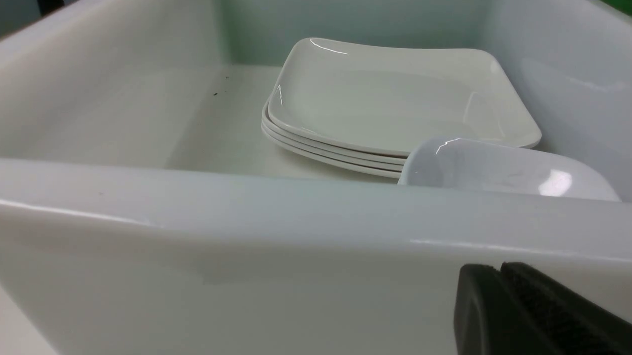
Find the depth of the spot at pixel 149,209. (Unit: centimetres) 13.7 centimetres.
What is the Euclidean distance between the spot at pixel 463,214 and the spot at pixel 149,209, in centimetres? 9.4 centimetres.
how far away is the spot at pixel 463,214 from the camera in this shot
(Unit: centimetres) 13.4 centimetres.
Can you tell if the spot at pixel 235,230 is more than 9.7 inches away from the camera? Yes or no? No.
